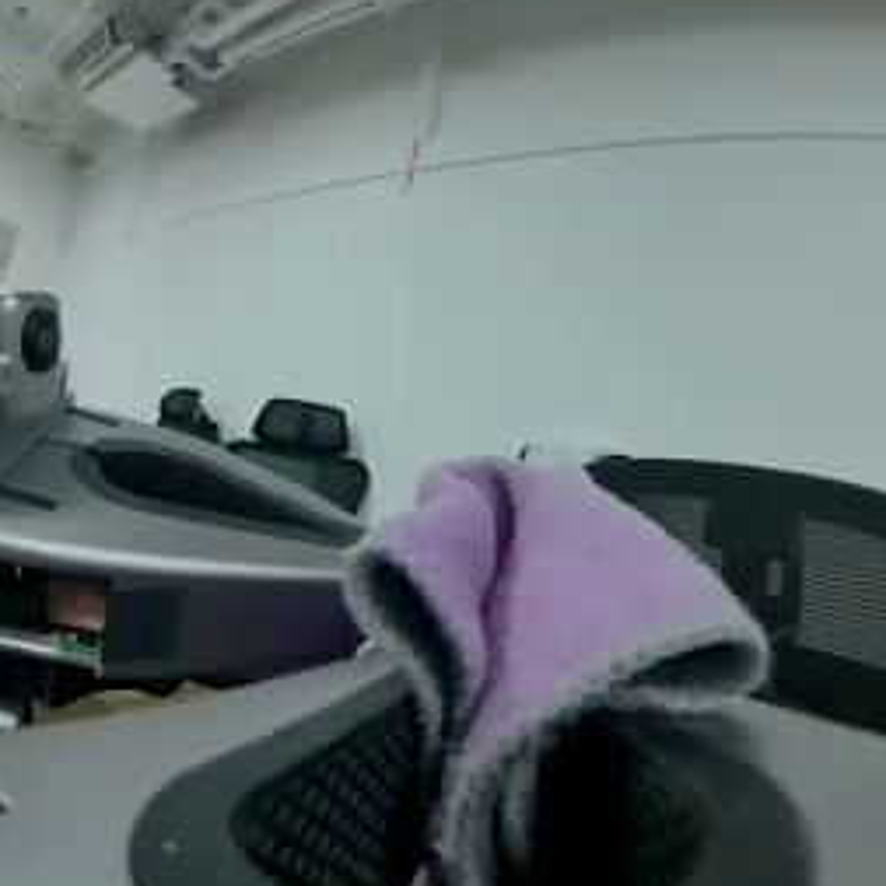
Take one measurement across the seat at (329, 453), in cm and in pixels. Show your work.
Real span ≈ 43.4 cm
Opposite edges: (260, 416), (369, 474)
Span in the image = √((369 − 260)² + (474 − 416)²) = 123 px
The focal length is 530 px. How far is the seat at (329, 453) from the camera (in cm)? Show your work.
Depth = focal length × real span / span in the image = 530 × 43.4 / 123 = 187.0 cm
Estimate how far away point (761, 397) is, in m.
1.268
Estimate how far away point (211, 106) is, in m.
2.887
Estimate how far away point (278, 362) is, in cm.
209.8
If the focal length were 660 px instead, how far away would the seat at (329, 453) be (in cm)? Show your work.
Depth = focal length × real span / span in the image = 660 × 43.4 / 123 = 232.9 cm
